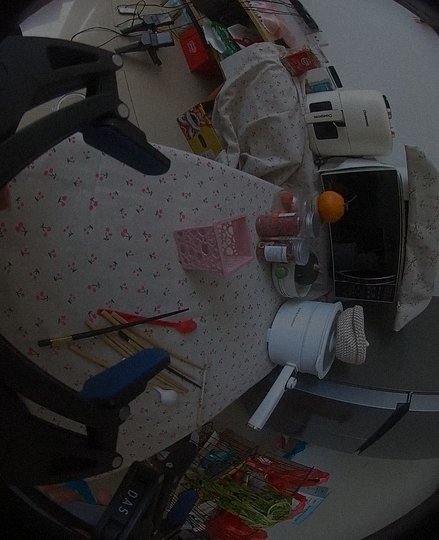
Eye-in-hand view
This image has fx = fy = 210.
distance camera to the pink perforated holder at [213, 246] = 0.28 metres.
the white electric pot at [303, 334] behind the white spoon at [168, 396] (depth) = 0.18 metres.
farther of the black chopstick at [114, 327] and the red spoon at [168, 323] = The red spoon.
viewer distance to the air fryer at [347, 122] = 0.43 metres.
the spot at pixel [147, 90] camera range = 0.53 metres.
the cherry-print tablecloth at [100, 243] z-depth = 0.24 metres.
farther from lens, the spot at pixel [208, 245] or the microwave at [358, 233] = The microwave at [358, 233].
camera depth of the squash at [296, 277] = 0.54 metres.
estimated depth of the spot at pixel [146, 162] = 0.09 metres.
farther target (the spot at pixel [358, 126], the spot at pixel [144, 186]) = The spot at pixel [358, 126].
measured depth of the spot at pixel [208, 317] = 0.40 metres.
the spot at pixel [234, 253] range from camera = 0.35 metres.
